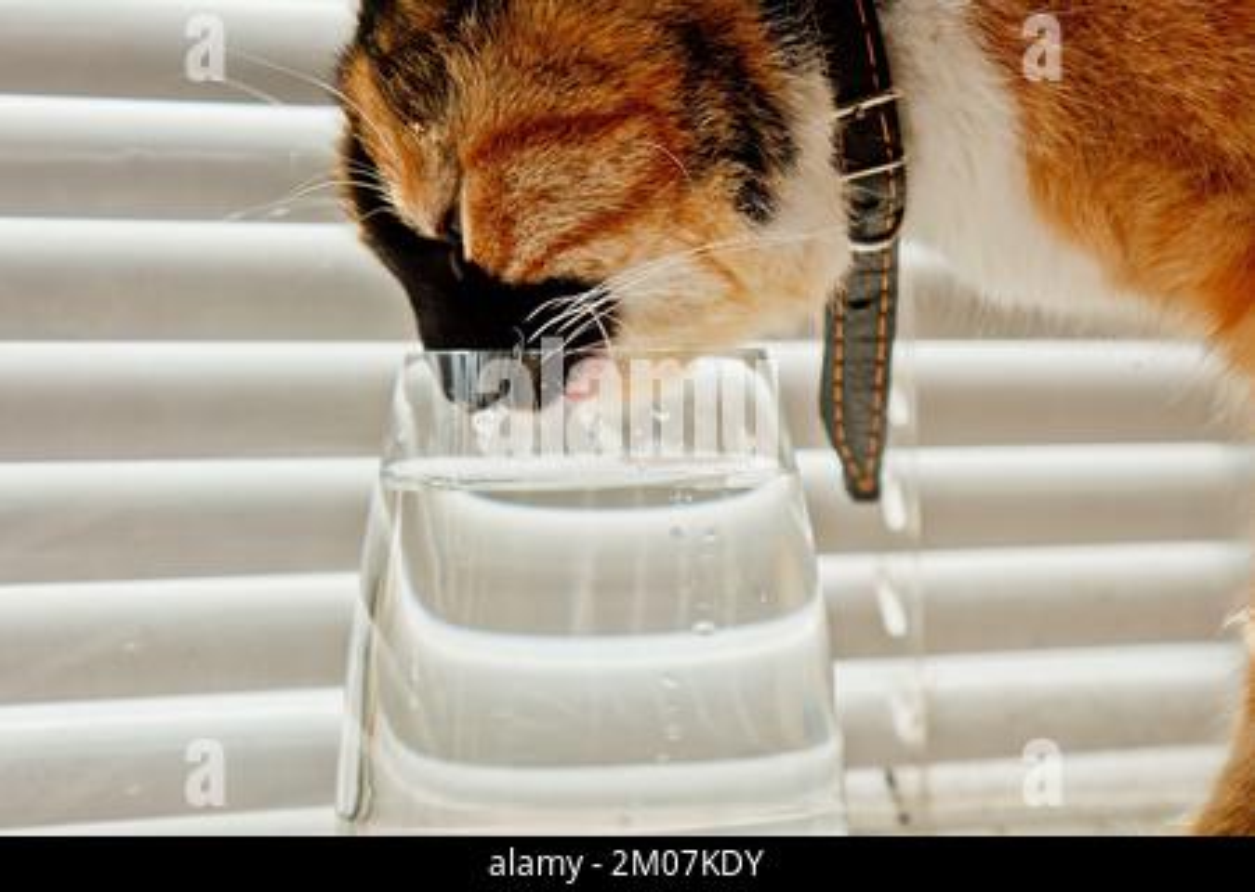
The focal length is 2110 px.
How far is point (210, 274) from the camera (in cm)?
49.3
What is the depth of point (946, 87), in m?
0.44
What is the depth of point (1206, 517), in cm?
55.5
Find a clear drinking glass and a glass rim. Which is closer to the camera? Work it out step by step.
Clear drinking glass: at (589, 609), depth: about 38.8 cm
Glass rim: at (595, 352), depth: about 44.6 cm
Comparison: 38.8 < 44.6
Closer: clear drinking glass
